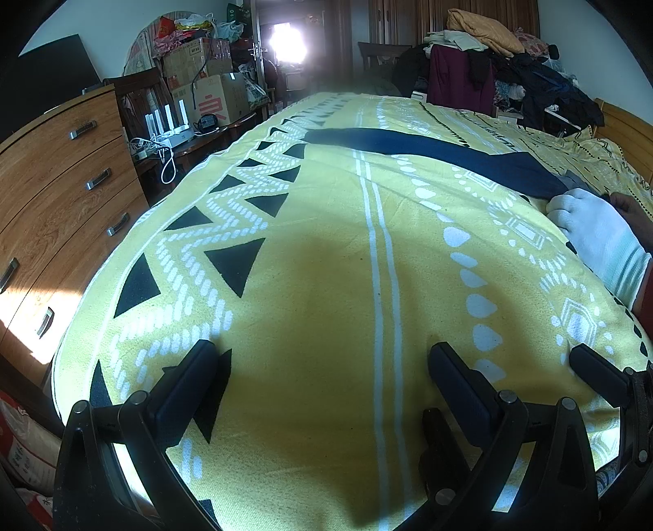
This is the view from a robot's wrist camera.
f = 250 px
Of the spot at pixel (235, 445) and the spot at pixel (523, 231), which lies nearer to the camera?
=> the spot at pixel (235, 445)
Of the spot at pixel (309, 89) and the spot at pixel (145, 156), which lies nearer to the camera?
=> the spot at pixel (145, 156)
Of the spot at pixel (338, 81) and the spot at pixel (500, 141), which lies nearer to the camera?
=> the spot at pixel (500, 141)
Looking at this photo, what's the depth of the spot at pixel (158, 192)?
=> 84.5cm, roughly.
